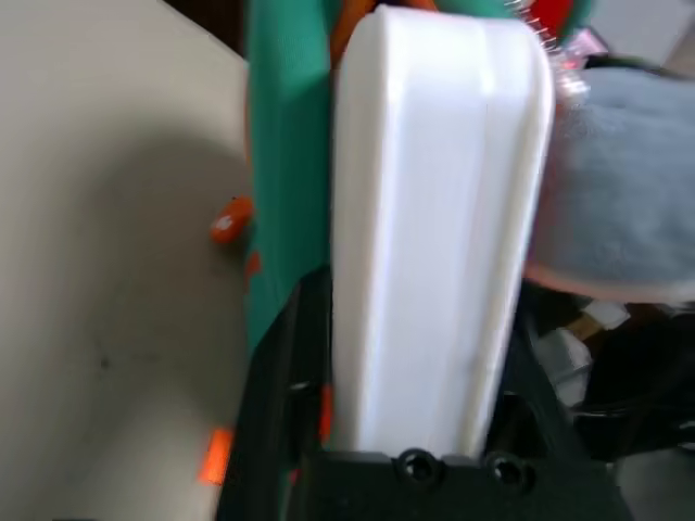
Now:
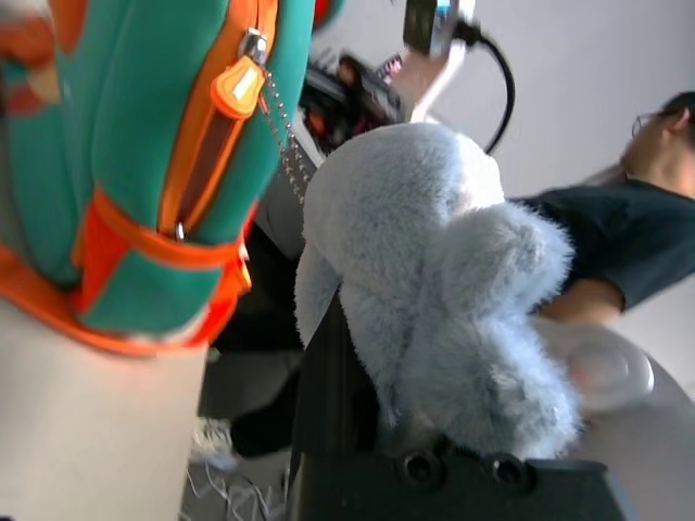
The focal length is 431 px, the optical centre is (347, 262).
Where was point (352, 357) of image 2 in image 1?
moved
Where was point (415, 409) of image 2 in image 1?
moved
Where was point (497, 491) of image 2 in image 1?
on the gripper
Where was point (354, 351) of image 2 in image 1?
moved
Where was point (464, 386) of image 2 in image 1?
moved
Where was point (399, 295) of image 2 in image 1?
moved
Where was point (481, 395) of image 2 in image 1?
moved
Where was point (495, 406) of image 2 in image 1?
moved
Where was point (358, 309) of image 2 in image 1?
moved
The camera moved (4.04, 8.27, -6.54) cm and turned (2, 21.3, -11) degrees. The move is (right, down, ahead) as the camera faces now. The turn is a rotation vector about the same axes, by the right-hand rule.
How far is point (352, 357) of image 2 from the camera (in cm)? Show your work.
In image 1: it moved, so can't triangulate
Depth ~ 8.1 cm
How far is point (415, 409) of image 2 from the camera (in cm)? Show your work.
In image 1: it moved, so can't triangulate
Depth ~ 7.6 cm
